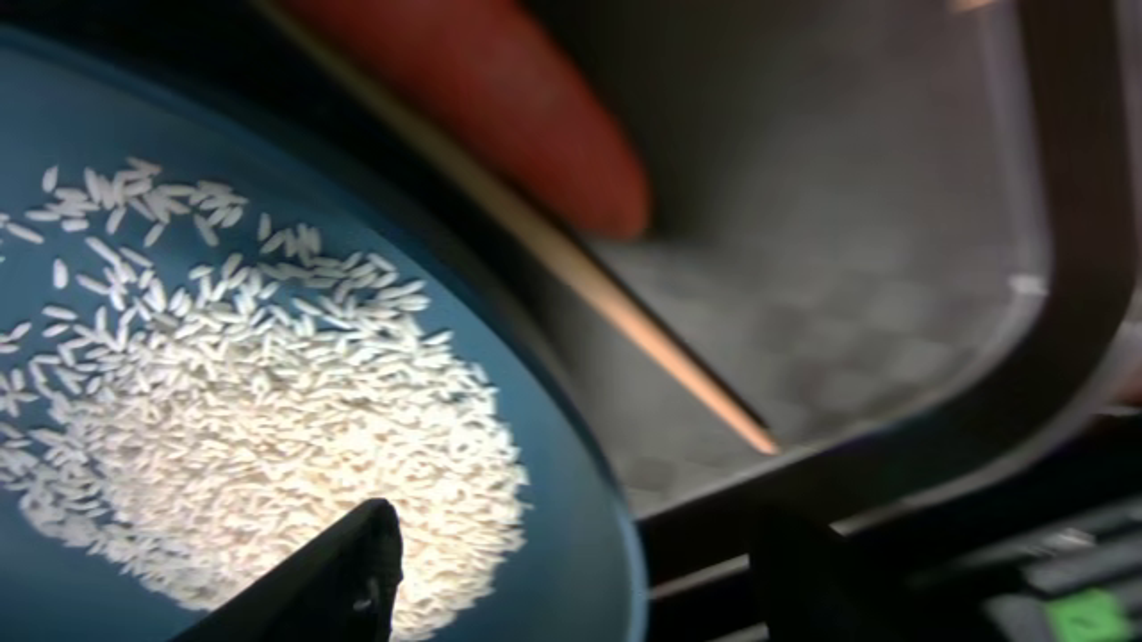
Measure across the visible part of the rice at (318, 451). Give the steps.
True size: about 12.1 cm
Edges: (44, 307), (510, 552)
Size in pixels = sqrt((510 - 44)^2 + (552 - 307)^2) = 526 px
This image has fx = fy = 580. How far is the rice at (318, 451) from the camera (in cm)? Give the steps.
Depth = focal length * true size / size in pixels = 580 * 12.1 / 526 = 13.3 cm
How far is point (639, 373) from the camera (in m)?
0.135
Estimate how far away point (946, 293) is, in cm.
12.5
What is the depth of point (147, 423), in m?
0.136
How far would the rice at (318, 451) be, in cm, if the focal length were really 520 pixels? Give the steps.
Depth = focal length * true size / size in pixels = 520 * 12.1 / 526 = 12.0 cm
